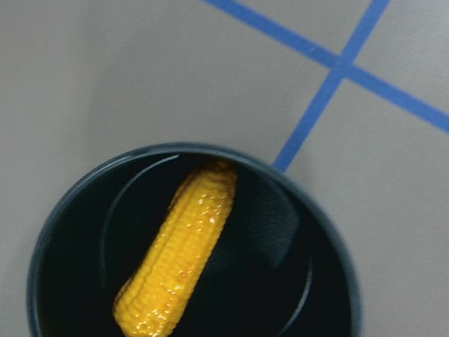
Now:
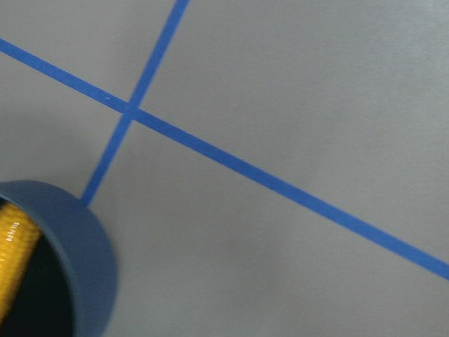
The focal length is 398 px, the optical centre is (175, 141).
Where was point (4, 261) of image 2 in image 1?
[201, 242]
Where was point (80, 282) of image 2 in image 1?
[355, 276]
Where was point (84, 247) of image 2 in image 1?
[326, 231]
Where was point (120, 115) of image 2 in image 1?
[328, 71]
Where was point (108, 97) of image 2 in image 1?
[314, 48]
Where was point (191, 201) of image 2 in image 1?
[412, 178]
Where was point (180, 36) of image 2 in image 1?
out of view
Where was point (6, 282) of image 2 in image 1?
[200, 267]
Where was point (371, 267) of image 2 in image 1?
out of view
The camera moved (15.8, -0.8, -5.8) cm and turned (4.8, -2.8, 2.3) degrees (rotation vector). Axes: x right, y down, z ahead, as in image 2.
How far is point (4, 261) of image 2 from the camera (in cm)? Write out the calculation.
Match in image 1: (201, 242)
Lens distortion: small
Without the rotation = (201, 242) rotated by (-4.8, 2.8, -2.3) degrees = (226, 277)
Parallax in x = 226 - 4 = 222 px
Pixels from centre = 226 - 175 = 51 px
Depth = (focal length * move right - pixels from centre * move ahead) / parallax = (398 * 15.8 - 51 * (-5.8)) / 222 = (6288.4 - (-295.8)) / 222 = 6584.2 / 222 = 29.7 cm
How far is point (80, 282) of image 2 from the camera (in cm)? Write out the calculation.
Match in image 1: (355, 276)
Lens distortion: small
Without the rotation = (355, 276) rotated by (-4.8, 2.8, -2.3) degrees = (392, 310)
Parallax in x = 392 - 80 = 312 px
Pixels from centre = 392 - 175 = 217 px
Depth = (focal length * move right - pixels from centre * move ahead) / parallax = (398 * 15.8 - 217 * (-5.8)) / 312 = (6288.4 - (-1258.6)) / 312 = 7547 / 312 = 24.2 cm
